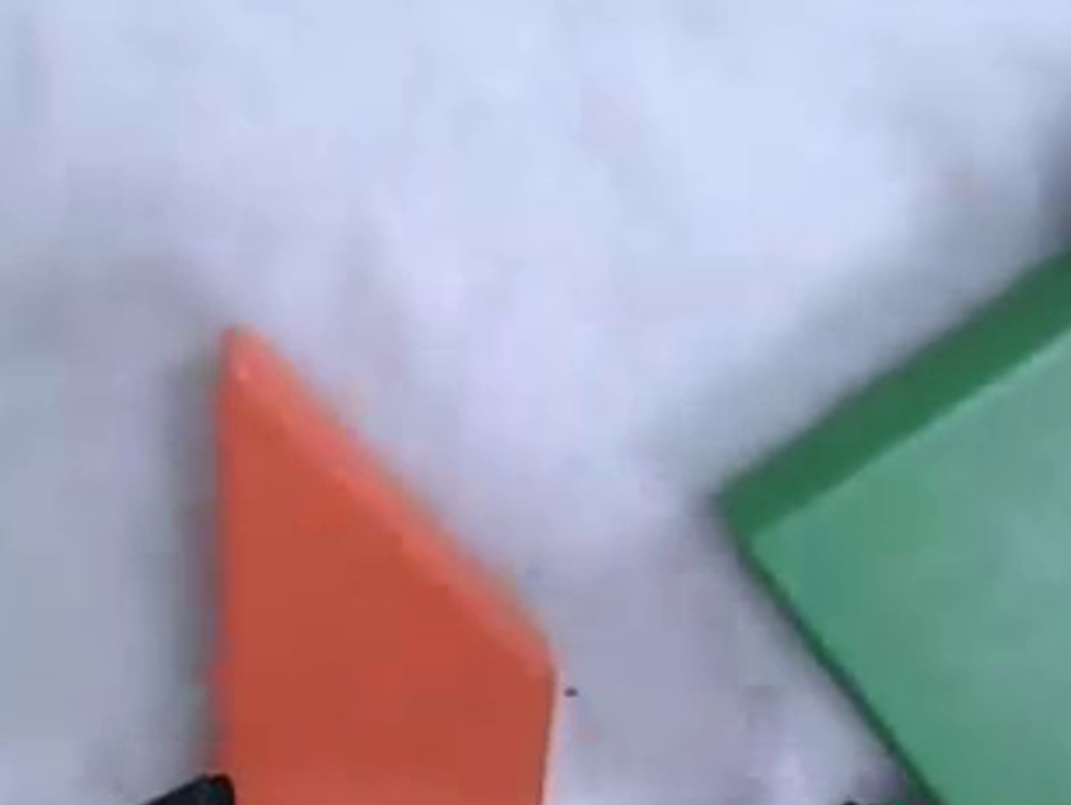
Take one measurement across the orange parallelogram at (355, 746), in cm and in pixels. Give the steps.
Physical size ≈ 2.5 cm
Opposite edges: (214, 745), (550, 749)
Size in pixels = √((550 − 214)² + (749 − 745)²) = 336 px
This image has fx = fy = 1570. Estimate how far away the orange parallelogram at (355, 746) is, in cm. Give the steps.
Depth = focal length × physical size / size in pixels = 1570 × 2.5 / 336 = 11.7 cm
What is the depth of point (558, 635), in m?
0.120
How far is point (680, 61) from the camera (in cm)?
10.1
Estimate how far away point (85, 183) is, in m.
0.106
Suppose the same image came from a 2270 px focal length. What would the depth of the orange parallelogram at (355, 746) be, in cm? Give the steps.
Depth = focal length × physical size / size in pixels = 2270 × 2.5 / 336 = 16.9 cm
